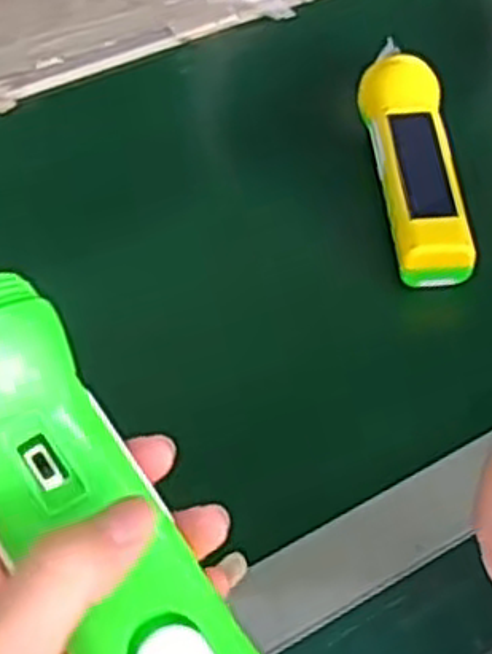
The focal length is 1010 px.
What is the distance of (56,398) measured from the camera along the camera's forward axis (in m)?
0.277

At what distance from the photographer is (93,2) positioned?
789mm

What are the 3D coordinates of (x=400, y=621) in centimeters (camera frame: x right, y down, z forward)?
(6.8, 13.0, 44.2)

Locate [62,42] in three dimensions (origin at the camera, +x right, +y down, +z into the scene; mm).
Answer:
(-134, -210, 747)

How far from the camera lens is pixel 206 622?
0.884 ft

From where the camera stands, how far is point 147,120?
119.2 cm

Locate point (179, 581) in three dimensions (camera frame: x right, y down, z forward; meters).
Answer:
(-0.018, 0.068, 0.270)

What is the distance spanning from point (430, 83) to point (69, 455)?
0.450 meters

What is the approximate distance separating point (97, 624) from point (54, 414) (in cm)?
5.6

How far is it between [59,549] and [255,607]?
9.43 inches

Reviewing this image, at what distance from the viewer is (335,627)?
0.442 metres

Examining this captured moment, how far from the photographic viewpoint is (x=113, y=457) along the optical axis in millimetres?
276

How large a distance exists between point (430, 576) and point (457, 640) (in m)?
0.030

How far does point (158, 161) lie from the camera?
3.970 feet

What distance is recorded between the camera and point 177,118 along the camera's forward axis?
1.165 metres

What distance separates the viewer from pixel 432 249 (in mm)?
562

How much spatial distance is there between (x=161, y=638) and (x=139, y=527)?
35 mm
